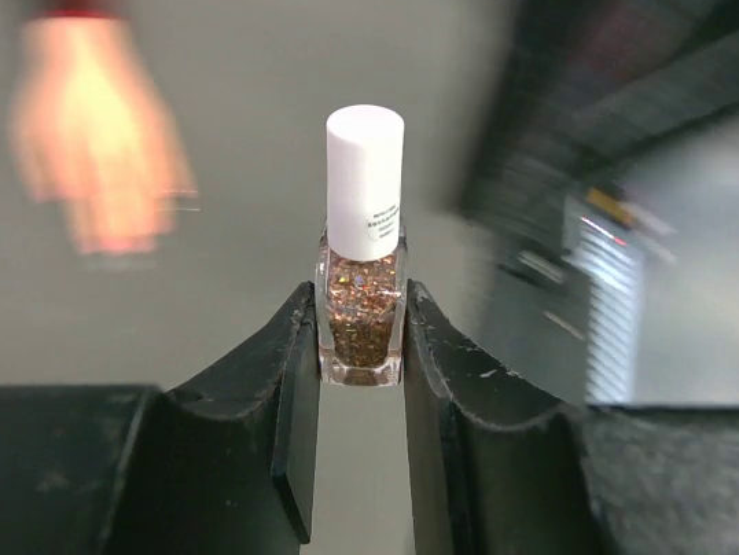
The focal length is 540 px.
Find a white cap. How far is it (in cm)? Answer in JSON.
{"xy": [366, 135], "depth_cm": 10.0}
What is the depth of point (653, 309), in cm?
46.1
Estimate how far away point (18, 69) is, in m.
0.443
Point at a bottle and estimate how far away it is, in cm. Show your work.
Location: (361, 260)
Opposite edges: (320, 245), (405, 245)
Span in the image = 405 − 320 = 85 px
True span ≈ 1.9 cm
Distance = focal length × true span ÷ span in the image = 540 × 1.9 ÷ 85 = 12.1 cm
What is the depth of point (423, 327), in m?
0.109
